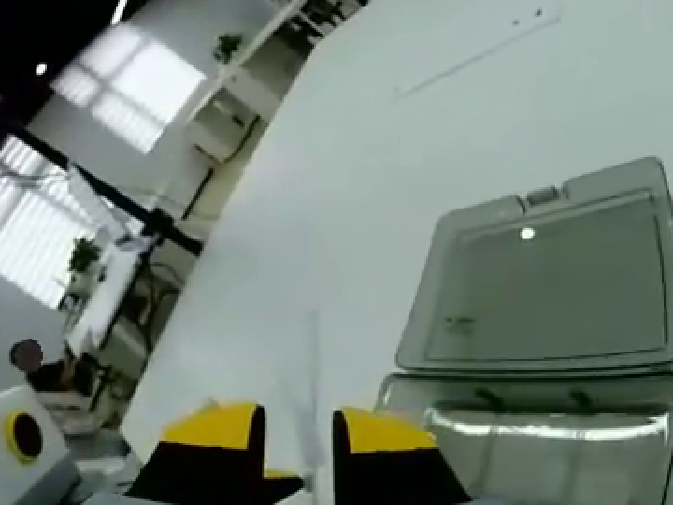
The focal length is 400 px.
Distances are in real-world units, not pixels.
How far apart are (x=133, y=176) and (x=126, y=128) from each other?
655 millimetres

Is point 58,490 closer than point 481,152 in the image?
Yes

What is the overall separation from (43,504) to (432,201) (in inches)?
14.02

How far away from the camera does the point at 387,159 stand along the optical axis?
0.44 meters

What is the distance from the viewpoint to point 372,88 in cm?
58.7

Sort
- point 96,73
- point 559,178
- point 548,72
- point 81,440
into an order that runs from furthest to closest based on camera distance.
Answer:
point 96,73 > point 81,440 > point 548,72 > point 559,178

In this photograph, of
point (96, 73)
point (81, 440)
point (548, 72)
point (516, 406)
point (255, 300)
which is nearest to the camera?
point (516, 406)

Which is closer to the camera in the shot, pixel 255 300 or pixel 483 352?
pixel 483 352

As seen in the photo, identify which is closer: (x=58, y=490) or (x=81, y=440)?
(x=58, y=490)

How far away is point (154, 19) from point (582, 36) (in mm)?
5870

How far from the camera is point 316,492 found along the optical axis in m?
0.26

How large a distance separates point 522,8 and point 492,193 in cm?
28.7

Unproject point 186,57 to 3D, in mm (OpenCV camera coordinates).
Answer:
(-2041, -2700, 4694)

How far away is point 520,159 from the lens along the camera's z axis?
285 mm

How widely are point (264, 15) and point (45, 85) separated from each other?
3.29 metres

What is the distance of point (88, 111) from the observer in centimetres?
397.5

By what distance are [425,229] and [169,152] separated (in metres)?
4.90

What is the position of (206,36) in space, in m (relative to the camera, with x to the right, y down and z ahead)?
(-1.819, -3.105, 4.847)

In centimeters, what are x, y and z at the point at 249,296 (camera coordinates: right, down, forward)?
(-11.5, 5.9, 51.5)

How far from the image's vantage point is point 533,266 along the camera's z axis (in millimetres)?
206

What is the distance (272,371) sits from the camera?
15.13 inches

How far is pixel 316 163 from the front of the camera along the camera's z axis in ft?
1.94

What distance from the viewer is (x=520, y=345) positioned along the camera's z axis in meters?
0.18
